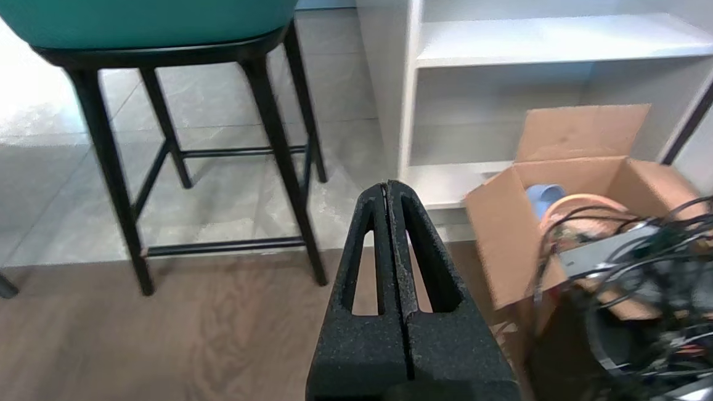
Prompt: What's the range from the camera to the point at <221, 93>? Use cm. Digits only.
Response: 155.9

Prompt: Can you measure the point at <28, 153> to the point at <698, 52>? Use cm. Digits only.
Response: 177.0

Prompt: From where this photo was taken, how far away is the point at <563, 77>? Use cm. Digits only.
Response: 105.4

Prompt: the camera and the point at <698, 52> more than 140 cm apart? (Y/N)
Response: N

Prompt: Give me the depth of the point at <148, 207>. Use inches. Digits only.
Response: 42.6

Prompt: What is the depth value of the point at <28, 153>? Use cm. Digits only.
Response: 128.2

